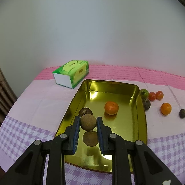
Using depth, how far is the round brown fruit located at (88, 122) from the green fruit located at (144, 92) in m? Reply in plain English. In the real scene, the round brown fruit located at (88, 122) and the green fruit located at (144, 92) are separated by 0.224 m, point to point.
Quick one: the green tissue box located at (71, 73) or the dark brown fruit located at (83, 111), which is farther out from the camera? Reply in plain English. Of the dark brown fruit located at (83, 111) and the green tissue box located at (71, 73), the one with the larger depth is the green tissue box.
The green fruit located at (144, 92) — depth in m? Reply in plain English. The green fruit located at (144, 92) appears at a camera distance of 0.236 m.
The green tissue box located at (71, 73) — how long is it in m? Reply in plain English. From one end to the other, the green tissue box located at (71, 73) is roughly 0.159 m.
